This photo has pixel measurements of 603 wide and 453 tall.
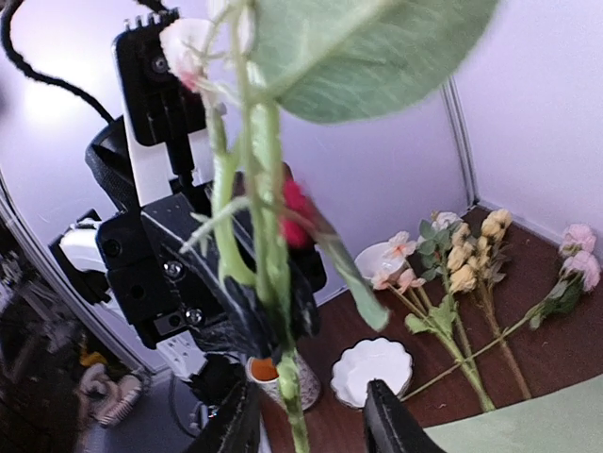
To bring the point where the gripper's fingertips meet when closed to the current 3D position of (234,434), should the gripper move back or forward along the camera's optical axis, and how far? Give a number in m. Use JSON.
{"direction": "back", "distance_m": 0.030}

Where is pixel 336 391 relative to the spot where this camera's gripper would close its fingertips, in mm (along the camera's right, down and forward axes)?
(48, 216, 380)

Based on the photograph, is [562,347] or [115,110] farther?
[115,110]

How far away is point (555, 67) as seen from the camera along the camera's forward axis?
38.6 centimetres

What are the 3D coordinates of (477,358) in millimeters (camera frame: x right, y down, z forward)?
(284, 221, 448)

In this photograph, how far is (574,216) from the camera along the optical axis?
494 mm

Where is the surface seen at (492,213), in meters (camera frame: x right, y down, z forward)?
(0.434, -0.026, 0.659)

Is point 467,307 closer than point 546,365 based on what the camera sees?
No

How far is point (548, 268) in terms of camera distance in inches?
19.99

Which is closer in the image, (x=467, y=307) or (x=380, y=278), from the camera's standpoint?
(x=467, y=307)

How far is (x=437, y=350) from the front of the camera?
499 mm

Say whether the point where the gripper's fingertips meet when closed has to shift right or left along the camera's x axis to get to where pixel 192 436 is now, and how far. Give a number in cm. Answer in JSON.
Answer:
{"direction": "left", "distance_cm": 23.2}

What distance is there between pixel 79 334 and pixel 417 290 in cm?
126.6

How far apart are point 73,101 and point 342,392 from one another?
0.714 metres

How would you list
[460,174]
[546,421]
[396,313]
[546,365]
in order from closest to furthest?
[546,421] < [546,365] < [396,313] < [460,174]

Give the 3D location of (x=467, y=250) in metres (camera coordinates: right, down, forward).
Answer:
(0.334, 0.053, 0.603)

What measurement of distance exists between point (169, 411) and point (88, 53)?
76.9cm

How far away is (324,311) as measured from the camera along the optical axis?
2.306 feet

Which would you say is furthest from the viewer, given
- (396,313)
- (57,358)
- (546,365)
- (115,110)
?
(57,358)

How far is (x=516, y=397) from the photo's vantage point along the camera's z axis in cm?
35.7

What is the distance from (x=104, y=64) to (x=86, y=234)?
1.179 feet

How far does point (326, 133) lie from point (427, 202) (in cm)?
34.0

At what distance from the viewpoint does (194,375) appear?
0.485 meters

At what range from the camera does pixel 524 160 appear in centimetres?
57.6

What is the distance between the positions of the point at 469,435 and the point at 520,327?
8.28 inches

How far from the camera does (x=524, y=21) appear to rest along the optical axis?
389mm

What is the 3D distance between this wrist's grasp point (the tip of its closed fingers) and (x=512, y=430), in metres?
0.435
